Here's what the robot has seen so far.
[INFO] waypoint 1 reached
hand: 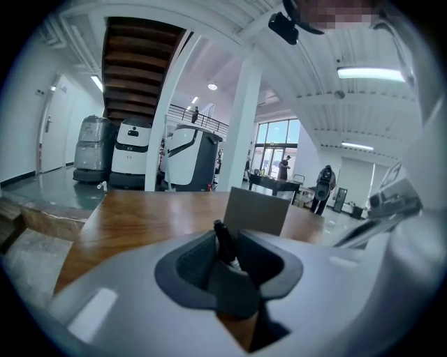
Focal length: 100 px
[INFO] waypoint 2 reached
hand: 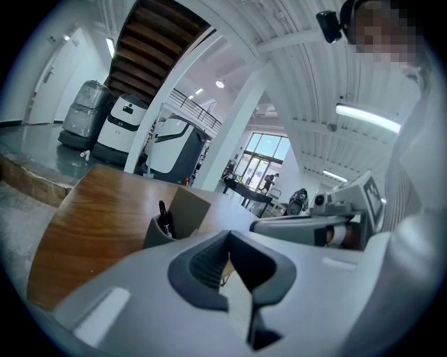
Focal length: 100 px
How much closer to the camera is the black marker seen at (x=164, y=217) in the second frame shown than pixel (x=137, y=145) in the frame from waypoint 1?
3.5 feet.
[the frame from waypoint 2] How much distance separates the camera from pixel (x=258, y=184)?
21.4 feet.
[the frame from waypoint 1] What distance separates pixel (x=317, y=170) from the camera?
13.5 feet.
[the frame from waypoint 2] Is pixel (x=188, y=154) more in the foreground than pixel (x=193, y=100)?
Yep.
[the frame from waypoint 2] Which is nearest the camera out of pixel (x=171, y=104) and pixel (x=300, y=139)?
Pixel (x=300, y=139).
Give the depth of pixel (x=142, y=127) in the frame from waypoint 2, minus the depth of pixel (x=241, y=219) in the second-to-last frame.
2.3 feet.
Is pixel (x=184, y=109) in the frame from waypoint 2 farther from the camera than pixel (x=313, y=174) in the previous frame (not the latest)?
Yep.
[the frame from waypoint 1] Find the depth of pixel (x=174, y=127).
17.8 feet.
